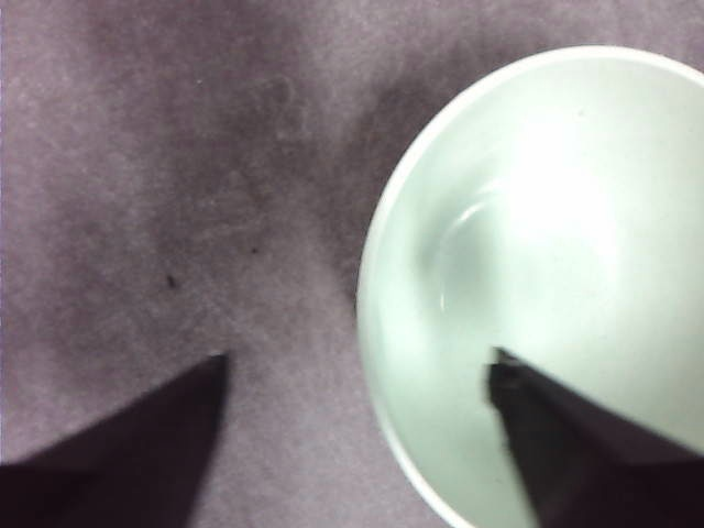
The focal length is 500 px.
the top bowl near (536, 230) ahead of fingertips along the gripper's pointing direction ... 6 cm.
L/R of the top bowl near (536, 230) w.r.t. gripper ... Right.
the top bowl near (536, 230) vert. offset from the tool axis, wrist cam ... 2 cm up.
